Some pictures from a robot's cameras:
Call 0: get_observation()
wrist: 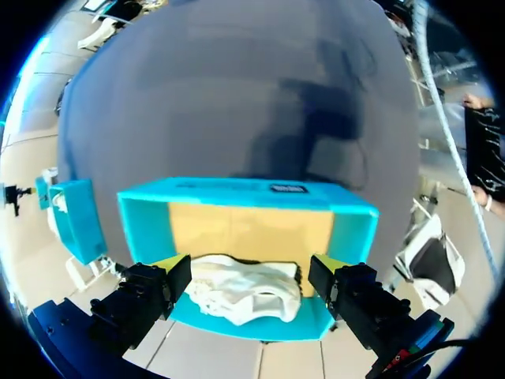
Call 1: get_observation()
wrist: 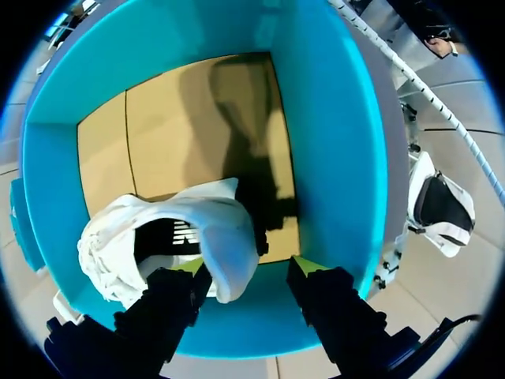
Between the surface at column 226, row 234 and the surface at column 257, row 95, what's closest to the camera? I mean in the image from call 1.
The surface at column 226, row 234.
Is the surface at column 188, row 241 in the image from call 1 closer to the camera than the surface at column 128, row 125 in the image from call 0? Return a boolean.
True
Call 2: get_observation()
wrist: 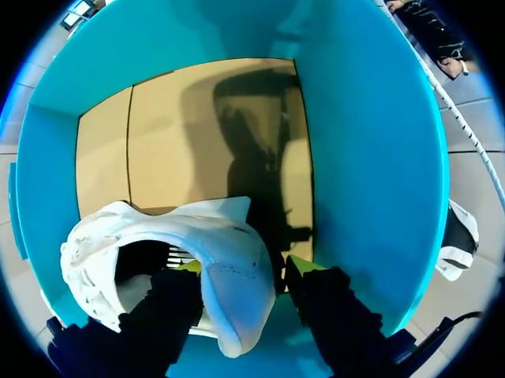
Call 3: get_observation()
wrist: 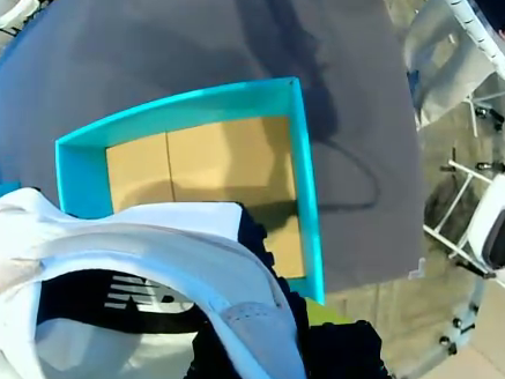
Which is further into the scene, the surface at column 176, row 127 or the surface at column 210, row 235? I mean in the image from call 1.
The surface at column 176, row 127.
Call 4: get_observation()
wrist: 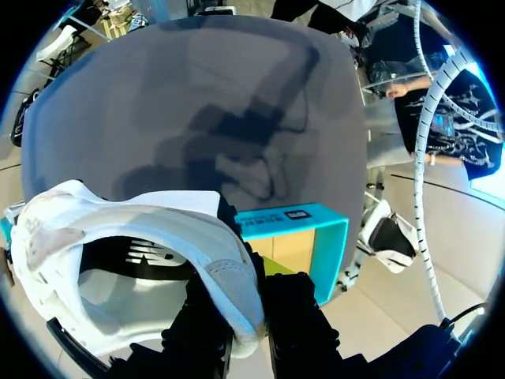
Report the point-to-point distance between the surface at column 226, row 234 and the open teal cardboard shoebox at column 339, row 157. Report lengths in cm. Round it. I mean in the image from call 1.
8 centimeters.
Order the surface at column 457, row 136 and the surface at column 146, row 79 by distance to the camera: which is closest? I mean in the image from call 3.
The surface at column 146, row 79.
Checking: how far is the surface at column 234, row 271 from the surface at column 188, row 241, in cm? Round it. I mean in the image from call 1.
10 centimeters.
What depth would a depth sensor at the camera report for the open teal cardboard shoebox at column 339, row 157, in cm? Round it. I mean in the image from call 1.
9 centimeters.
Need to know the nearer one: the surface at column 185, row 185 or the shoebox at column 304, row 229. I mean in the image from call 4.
The shoebox at column 304, row 229.
